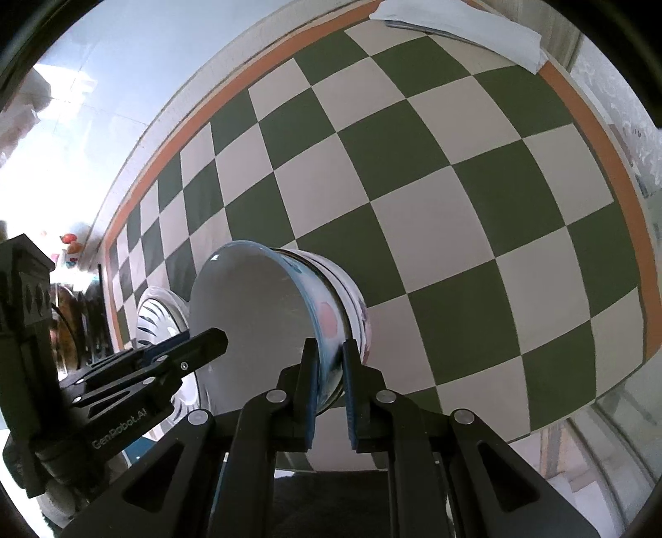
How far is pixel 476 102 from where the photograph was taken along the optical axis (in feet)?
0.53

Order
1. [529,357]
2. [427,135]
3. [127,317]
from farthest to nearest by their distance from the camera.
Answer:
[127,317], [427,135], [529,357]

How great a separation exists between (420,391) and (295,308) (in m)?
0.13

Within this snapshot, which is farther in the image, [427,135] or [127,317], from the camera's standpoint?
[127,317]

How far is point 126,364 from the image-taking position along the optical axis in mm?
127

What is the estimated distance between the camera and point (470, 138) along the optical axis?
0.548ft

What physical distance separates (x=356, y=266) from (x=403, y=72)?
0.20m

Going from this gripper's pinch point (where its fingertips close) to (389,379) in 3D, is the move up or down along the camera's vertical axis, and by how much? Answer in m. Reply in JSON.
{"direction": "down", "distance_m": 0.048}

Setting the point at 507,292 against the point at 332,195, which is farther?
the point at 332,195

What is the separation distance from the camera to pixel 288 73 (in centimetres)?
23.4

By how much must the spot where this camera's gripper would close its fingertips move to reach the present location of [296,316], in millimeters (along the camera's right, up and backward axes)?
(-23, 13, -34)

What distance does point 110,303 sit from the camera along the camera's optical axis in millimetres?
457

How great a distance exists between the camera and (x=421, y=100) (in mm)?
180

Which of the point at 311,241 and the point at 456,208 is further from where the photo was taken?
the point at 311,241

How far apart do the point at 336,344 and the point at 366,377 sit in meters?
0.03

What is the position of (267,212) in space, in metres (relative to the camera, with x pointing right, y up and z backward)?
(-0.063, 0.067, -0.247)

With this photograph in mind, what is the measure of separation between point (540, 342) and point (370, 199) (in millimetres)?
187

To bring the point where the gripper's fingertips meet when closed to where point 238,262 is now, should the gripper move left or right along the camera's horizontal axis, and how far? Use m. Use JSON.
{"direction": "left", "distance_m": 0.056}

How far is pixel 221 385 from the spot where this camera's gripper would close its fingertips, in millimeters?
88

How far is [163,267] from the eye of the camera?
33.2 cm

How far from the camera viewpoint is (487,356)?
0.560ft

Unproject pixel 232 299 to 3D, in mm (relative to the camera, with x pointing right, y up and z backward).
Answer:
(-65, -13, -163)

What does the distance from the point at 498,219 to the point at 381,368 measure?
0.511 ft

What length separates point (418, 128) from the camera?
7.25 inches

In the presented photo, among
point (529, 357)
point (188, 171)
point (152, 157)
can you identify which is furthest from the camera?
point (152, 157)

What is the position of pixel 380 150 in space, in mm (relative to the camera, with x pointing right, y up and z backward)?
(44, 112, -199)

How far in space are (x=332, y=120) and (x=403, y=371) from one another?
239 millimetres
